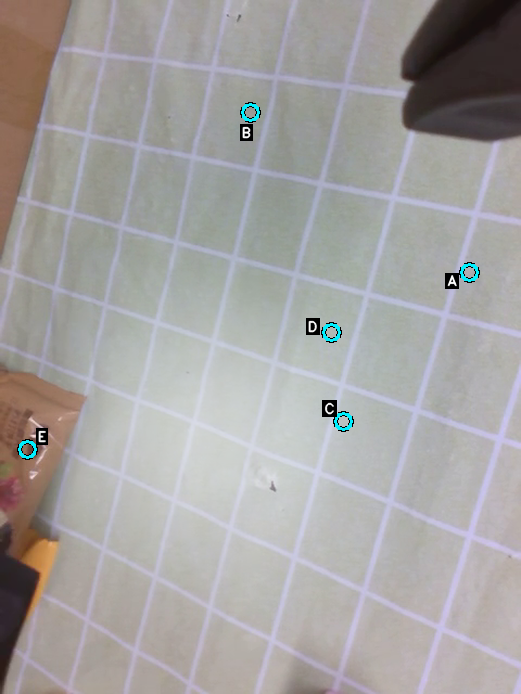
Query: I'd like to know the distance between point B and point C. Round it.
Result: 0.17 metres
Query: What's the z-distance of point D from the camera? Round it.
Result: 0.34 metres
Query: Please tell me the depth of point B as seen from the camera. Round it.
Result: 0.35 metres
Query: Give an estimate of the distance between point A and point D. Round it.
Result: 0.07 metres
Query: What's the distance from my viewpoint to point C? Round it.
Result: 0.33 metres
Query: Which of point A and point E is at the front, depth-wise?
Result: point A
